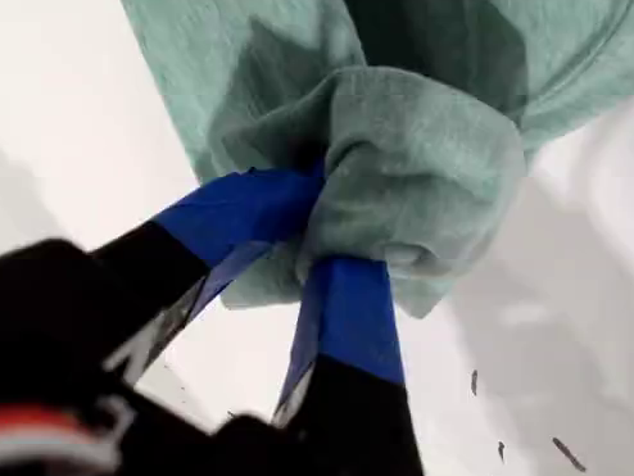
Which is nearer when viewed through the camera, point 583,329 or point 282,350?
point 583,329

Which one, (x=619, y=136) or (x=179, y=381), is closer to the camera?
(x=619, y=136)

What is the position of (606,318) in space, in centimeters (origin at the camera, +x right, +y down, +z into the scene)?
(9.9, 2.8, 21.8)

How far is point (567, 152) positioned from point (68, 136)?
0.228 m

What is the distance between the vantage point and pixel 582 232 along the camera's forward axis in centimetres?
20.9

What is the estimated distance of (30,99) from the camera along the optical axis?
12.16 inches

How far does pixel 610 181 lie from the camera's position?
198 mm

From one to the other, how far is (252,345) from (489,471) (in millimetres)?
121

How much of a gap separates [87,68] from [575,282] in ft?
0.736

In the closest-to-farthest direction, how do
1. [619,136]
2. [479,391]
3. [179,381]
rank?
1. [619,136]
2. [479,391]
3. [179,381]

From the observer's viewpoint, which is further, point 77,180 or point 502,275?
point 77,180

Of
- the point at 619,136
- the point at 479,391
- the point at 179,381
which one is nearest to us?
the point at 619,136

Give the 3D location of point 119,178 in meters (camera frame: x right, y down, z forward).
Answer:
(-0.094, -0.028, 0.303)

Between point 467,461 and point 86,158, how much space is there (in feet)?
0.739

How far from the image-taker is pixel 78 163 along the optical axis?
31.1 centimetres

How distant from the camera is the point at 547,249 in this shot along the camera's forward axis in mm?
218

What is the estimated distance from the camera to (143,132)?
286 mm

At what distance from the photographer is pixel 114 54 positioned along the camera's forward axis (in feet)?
0.904

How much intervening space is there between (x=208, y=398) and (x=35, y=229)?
13.1 cm

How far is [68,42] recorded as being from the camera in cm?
28.5

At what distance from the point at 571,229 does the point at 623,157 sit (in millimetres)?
29

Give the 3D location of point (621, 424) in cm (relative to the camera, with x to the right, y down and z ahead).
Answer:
(11.1, 6.8, 23.2)

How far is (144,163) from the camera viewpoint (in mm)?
292
